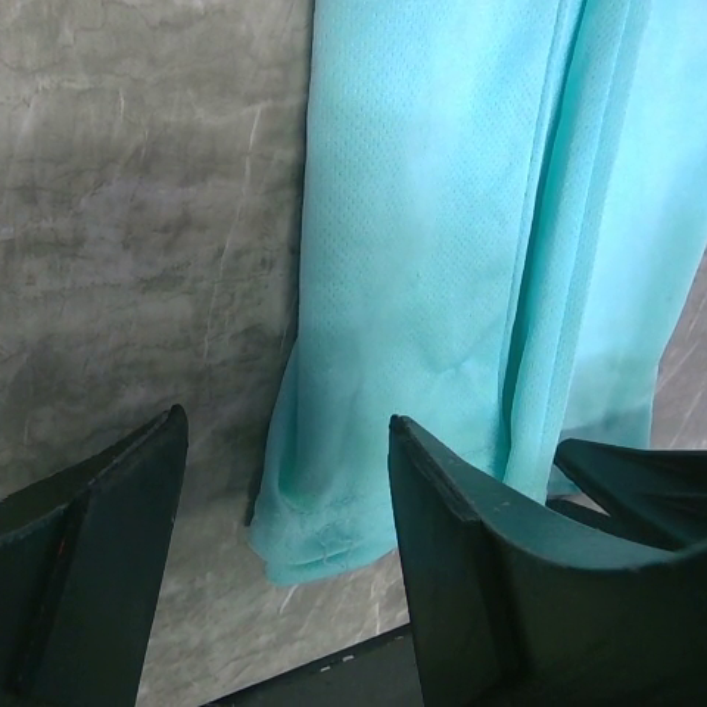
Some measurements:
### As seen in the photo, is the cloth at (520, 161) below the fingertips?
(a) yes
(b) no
(b) no

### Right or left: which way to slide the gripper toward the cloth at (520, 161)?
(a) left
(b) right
(b) right

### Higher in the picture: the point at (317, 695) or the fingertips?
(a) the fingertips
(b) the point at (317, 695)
(a) the fingertips

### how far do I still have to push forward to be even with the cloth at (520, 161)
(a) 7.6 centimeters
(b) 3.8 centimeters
(a) 7.6 centimeters

